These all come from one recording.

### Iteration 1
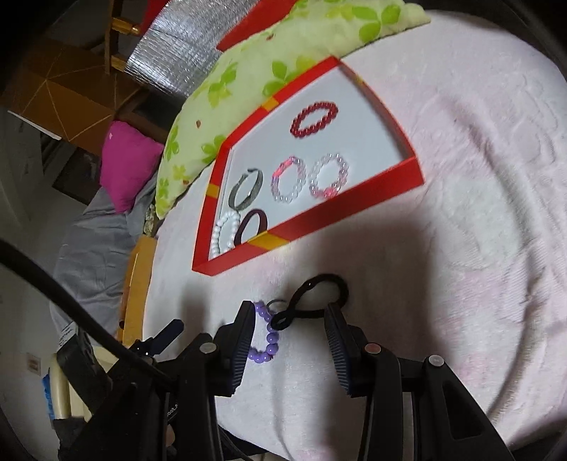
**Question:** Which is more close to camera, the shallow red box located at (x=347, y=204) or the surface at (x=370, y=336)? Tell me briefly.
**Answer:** The closer one is the surface at (x=370, y=336).

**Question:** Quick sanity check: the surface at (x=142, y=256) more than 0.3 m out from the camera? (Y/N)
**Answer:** Y.


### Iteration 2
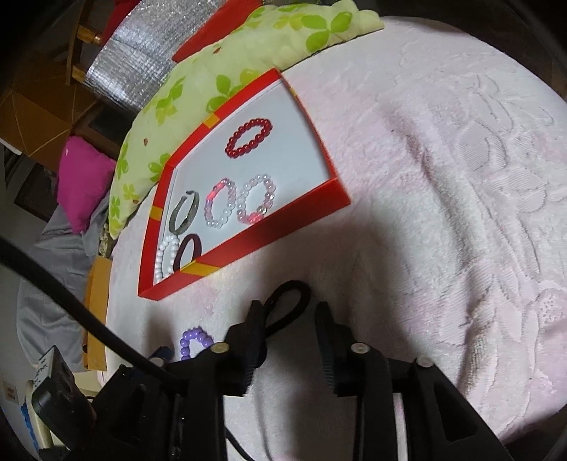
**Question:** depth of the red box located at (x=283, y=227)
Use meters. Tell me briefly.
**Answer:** Its depth is about 0.151 m.

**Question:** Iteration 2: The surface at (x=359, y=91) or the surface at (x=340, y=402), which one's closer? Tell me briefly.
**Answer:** the surface at (x=340, y=402)

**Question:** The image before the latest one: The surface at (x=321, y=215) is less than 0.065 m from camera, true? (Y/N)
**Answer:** N.

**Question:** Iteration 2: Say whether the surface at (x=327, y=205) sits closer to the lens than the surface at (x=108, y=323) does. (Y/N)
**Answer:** Y.

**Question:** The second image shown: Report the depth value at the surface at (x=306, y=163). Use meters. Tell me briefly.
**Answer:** About 0.172 m from the camera.

